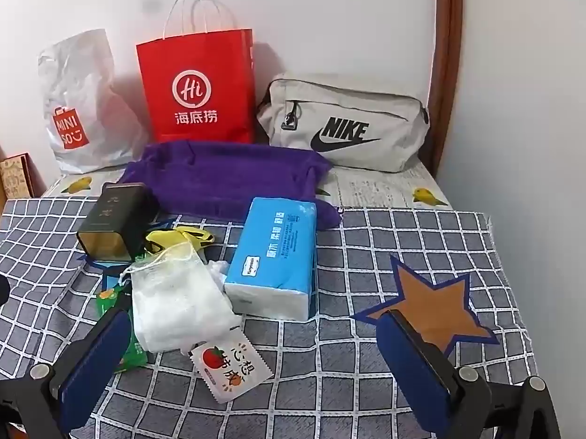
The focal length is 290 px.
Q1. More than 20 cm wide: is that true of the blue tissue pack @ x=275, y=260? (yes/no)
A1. No.

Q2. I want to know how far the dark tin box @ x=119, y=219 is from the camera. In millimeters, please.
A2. Depth: 372 mm.

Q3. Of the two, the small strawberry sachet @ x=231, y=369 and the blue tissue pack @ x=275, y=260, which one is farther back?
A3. The blue tissue pack is further.

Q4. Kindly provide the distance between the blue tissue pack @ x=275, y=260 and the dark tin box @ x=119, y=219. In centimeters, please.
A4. 22.5 cm or so.

